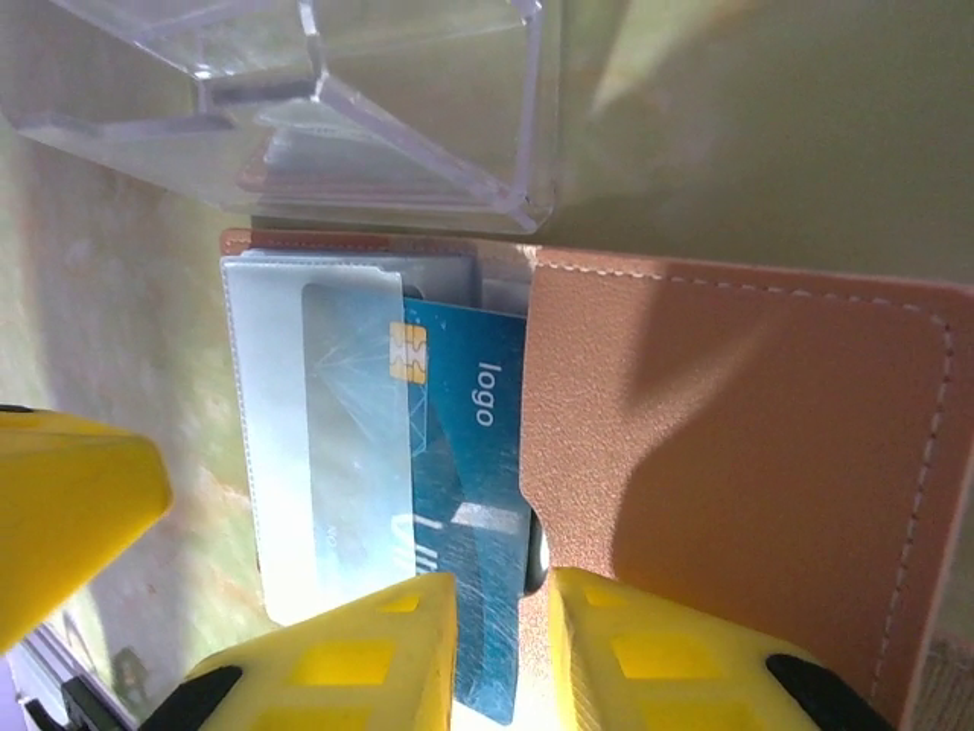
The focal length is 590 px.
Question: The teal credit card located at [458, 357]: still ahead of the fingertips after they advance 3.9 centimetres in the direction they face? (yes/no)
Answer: No.

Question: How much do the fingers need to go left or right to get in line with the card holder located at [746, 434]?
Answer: 31 millimetres right, approximately.

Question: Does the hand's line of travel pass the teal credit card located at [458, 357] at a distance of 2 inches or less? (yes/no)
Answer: Yes.

